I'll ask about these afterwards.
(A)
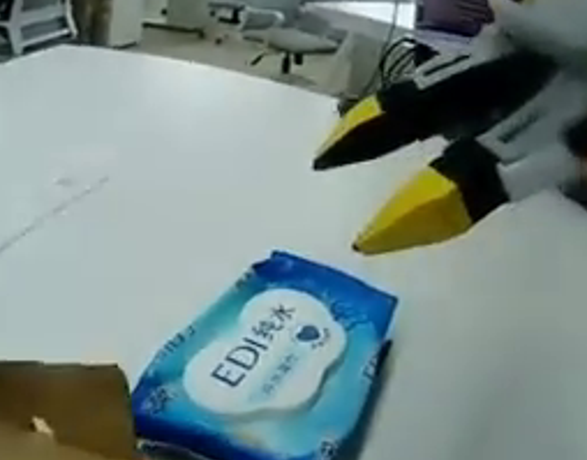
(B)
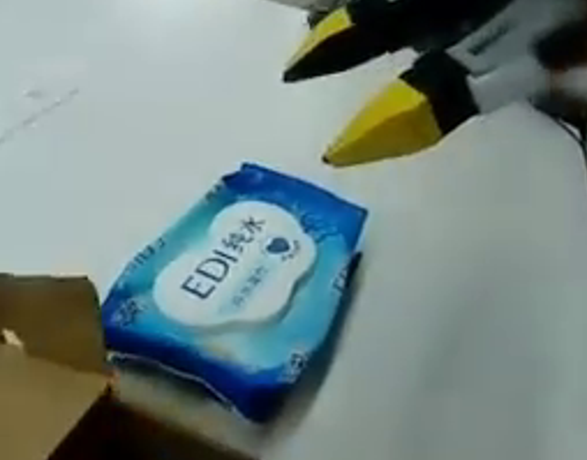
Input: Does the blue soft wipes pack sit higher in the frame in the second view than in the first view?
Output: Yes
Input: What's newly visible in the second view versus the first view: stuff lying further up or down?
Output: Down
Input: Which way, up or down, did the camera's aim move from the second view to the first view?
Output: Up
